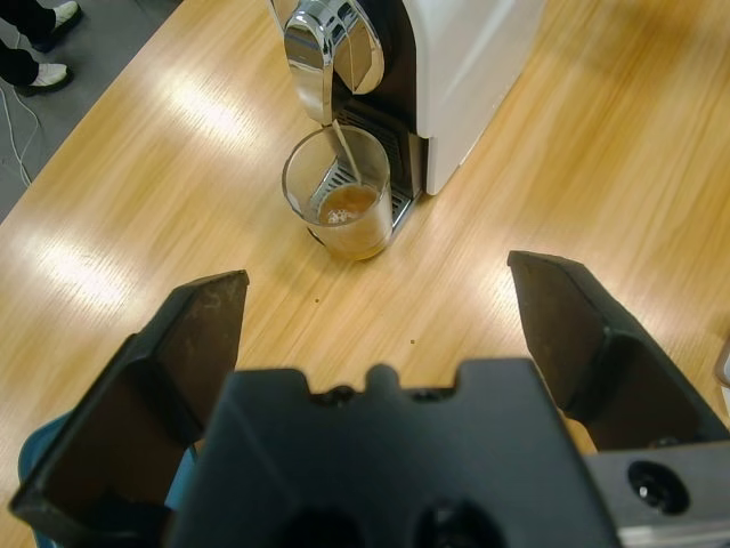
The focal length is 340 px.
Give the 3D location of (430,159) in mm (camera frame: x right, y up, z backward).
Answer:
(45, 106, -263)

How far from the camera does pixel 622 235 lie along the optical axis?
0.301 meters

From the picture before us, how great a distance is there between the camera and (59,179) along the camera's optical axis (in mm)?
389

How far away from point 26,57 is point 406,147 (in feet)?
7.014

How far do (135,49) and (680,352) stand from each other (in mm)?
2085

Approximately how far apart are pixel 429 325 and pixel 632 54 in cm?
35.0

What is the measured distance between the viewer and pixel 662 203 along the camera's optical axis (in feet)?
0.992

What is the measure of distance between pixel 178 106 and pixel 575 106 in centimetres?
43.0

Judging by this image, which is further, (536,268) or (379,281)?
(379,281)

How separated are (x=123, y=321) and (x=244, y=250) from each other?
0.142 meters

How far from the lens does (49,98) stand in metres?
1.455

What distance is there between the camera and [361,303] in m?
0.316

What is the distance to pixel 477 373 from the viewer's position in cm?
5.5

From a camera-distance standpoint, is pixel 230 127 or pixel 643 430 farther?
pixel 230 127

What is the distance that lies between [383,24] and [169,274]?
0.303 m

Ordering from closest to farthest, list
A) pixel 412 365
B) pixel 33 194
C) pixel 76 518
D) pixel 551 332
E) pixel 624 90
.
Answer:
pixel 76 518 < pixel 551 332 < pixel 412 365 < pixel 624 90 < pixel 33 194

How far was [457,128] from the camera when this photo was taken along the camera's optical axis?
25.9cm

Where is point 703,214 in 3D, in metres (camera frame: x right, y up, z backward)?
(0.295, 0.073, -0.296)

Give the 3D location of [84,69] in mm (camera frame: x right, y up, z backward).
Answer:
(-1289, 1016, -1466)

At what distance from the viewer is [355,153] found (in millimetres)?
257

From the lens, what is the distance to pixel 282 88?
378mm

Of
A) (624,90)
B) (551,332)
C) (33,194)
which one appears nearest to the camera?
(551,332)
